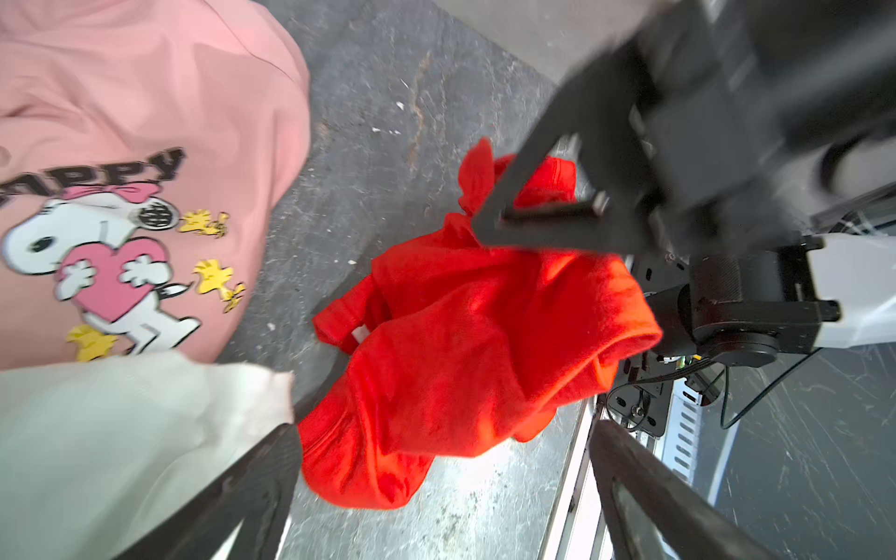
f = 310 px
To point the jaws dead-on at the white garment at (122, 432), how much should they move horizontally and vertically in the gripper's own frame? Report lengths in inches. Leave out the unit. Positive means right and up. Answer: [-6.4, -2.0]
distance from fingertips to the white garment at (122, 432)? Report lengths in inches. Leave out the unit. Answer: 6.9
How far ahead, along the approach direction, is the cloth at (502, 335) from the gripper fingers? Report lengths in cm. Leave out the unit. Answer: 6.4
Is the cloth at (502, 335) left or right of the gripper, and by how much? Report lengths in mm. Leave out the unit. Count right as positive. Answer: 29
